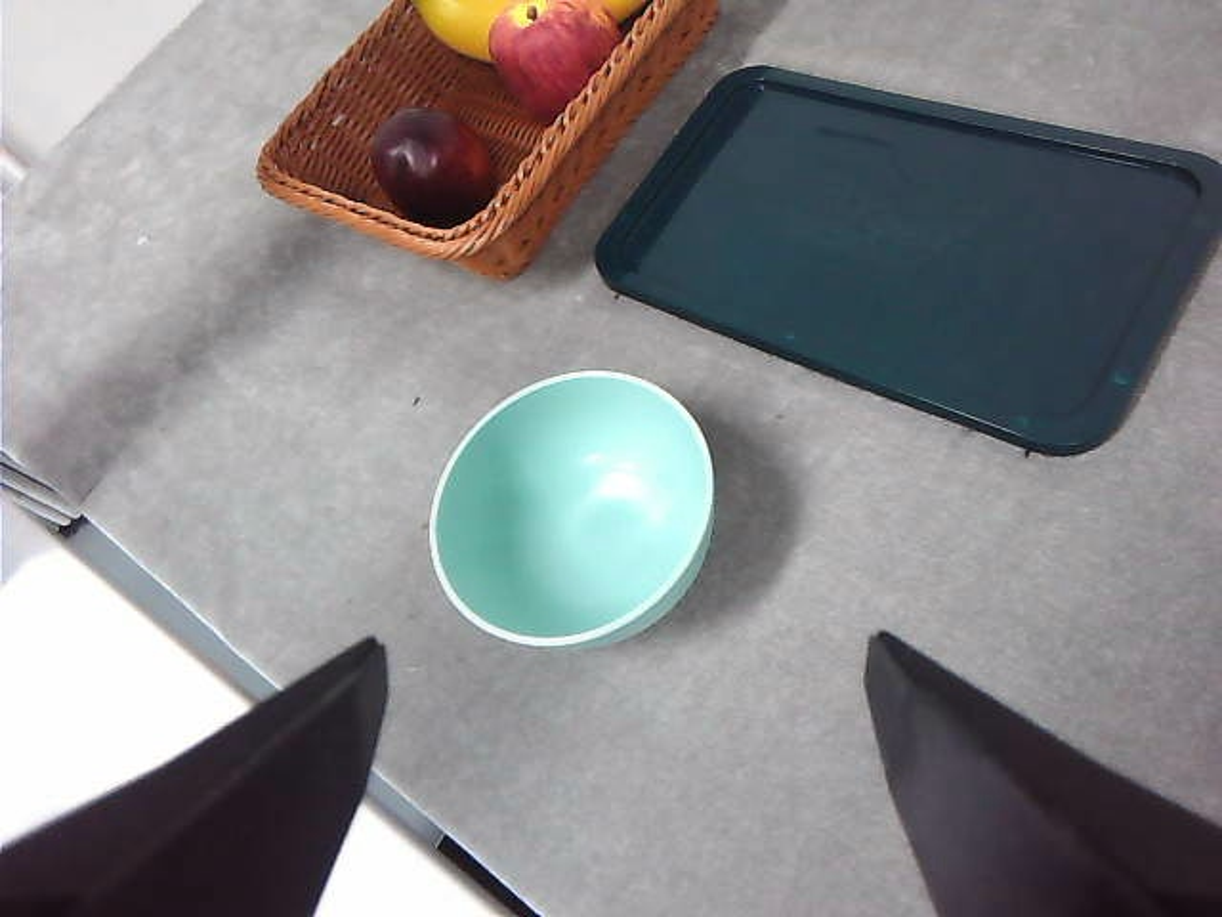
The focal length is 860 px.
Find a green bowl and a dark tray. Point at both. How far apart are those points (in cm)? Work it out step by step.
Green bowl: pixel (569, 530), depth ≈ 39.4 cm
Dark tray: pixel (982, 268), depth ≈ 39.4 cm
Gap across the image ≈ 22.3 cm
Depth gap = 39.4 - 39.4 = 0.0 cm
Distance = √(gap across the image² + depth gap²) = √(22.3² + 0.0²) = 22.3 cm
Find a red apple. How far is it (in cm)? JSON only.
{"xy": [545, 42], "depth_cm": 46.0}
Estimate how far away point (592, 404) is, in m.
0.376
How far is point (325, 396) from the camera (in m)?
0.489
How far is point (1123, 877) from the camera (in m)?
0.068
